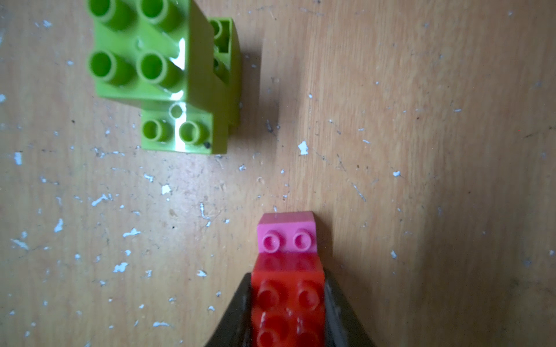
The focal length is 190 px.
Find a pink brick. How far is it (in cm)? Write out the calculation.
Position in the image: (287, 236)
Endpoints: (257, 234), (316, 231)
Apparent span = √((316 − 257)² + (234 − 231)²) = 59 px
Real span ≈ 2.8 cm
Distance = focal length × real span / apparent span = 190 × 2.8 / 59 = 9.0 cm
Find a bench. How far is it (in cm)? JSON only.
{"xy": [421, 150], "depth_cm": 11.4}
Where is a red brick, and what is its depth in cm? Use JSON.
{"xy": [289, 303], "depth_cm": 7.6}
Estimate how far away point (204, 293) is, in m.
0.129
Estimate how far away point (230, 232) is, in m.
0.124
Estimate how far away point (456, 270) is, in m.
0.118
